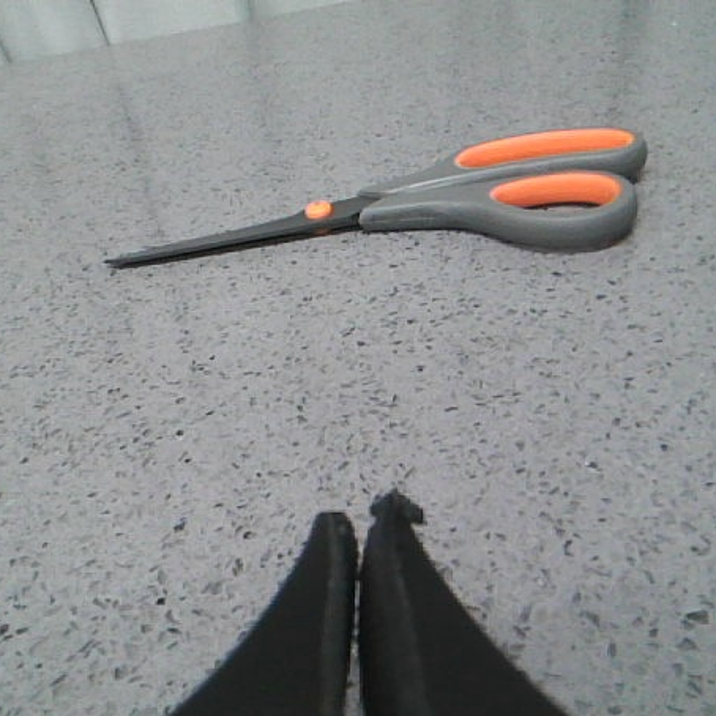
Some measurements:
Aligning the claw with the scissors at (464, 188) in the gripper frame takes 1.6 in right and 1.1 in up.
The approach-axis offset between the TCP and the scissors at (464, 188) is 7.3 in.
